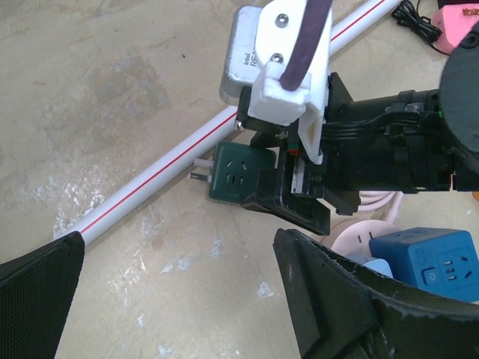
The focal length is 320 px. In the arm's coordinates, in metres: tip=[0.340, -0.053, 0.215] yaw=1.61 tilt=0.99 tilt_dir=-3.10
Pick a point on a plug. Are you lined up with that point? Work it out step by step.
Plug: pixel (429, 254)
Going straight down, the gripper lands at: (192, 232)
Offset right in the image: about 0.201 m
Offset up in the image: about -0.018 m
Image right, in the arm's axes = (cos(yaw), sin(yaw)) = (cos(1.61), sin(1.61)) = (-0.039, 0.999)
Image up, in the arm's axes = (-sin(yaw), cos(yaw)) = (-0.999, -0.039)
Move = offset right * image right + offset up * image up = 0.201 * (-0.039, 0.999) + (-0.018) * (-0.999, -0.039) = (0.010, 0.202) m
New position = tip + move = (0.340, -0.053) + (0.010, 0.202) = (0.350, 0.149) m
Length of the move = sqrt(0.010^2 + 0.202^2) = 0.202 m
Lined up (within 0.02 m)? 0.202 >= 0.02, so no
